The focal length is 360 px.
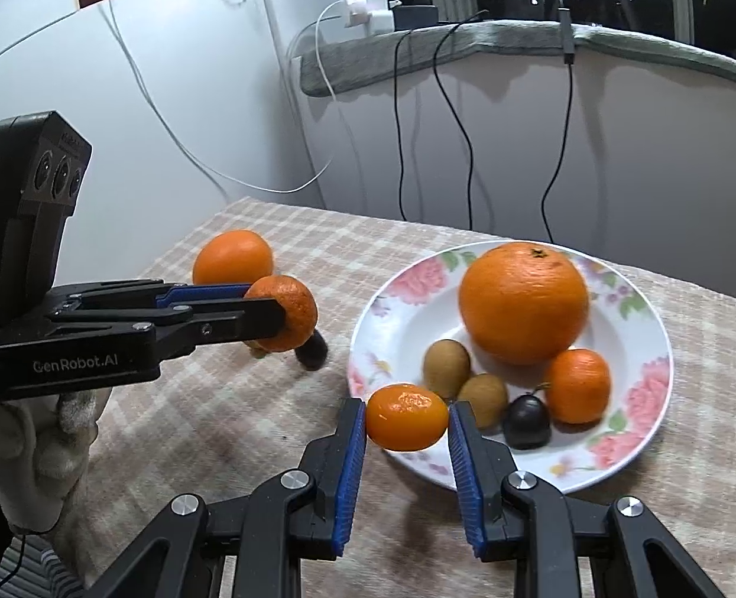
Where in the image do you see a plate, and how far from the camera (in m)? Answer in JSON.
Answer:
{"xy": [647, 324], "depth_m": 0.163}

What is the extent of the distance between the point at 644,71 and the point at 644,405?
14.14 inches

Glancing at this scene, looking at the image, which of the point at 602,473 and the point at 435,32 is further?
the point at 435,32

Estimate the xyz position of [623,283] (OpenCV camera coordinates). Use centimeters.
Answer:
(15.9, -1.2, 18.8)

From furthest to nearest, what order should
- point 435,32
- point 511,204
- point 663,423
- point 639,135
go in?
point 511,204 → point 435,32 → point 639,135 → point 663,423

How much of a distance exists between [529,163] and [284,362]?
384 millimetres

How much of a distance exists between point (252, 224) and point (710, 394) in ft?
1.63

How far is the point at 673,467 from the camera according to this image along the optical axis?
0.12m

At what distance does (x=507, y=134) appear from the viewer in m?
0.41

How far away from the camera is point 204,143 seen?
47.9 cm

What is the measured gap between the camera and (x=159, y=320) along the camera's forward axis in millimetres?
122

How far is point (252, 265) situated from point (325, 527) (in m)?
0.26

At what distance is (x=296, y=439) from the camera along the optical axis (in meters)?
0.20

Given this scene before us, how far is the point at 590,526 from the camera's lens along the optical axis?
58mm

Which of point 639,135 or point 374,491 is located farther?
point 639,135

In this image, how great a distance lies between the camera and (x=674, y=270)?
35.4 centimetres

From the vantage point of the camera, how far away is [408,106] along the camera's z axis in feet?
1.54

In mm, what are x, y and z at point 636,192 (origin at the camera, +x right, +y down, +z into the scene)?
(322, -136, 342)
